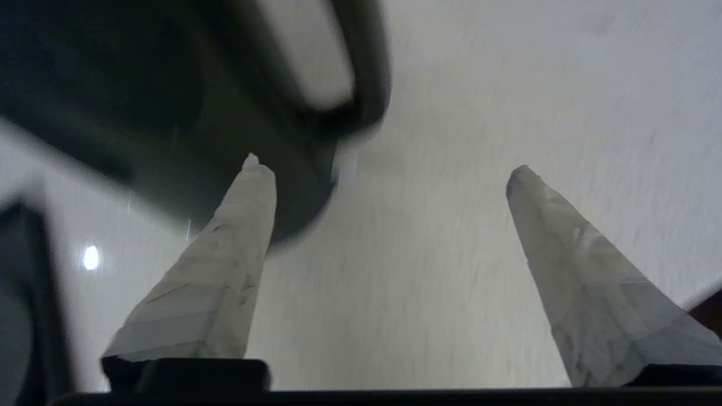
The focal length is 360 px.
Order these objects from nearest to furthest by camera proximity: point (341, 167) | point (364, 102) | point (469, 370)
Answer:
point (364, 102), point (469, 370), point (341, 167)

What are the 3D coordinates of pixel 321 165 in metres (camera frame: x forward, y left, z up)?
(0.232, 0.026, 0.024)

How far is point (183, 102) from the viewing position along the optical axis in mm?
139

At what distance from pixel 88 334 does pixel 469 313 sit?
0.894 feet

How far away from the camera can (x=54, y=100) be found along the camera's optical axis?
0.399ft

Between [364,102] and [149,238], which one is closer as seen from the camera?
[364,102]

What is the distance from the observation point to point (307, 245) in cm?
25.6

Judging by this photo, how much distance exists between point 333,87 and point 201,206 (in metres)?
0.172

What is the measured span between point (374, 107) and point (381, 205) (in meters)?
0.101

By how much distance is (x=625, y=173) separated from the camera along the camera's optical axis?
9.67 inches

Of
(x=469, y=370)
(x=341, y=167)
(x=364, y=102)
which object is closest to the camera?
(x=364, y=102)

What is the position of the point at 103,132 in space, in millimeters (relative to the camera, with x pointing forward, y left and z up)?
(137, 99, 27)

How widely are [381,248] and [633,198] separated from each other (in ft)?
0.557

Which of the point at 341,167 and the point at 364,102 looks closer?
the point at 364,102

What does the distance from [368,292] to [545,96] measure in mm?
197

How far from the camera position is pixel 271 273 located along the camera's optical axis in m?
0.252

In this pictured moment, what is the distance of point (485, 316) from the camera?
0.224m

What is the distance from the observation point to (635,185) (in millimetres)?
242

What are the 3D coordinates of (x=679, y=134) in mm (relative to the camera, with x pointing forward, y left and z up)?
(250, -220, 48)

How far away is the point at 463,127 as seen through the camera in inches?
10.81

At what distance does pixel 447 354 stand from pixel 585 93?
21.5cm

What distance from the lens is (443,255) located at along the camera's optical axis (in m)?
0.241

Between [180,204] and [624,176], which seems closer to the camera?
[180,204]
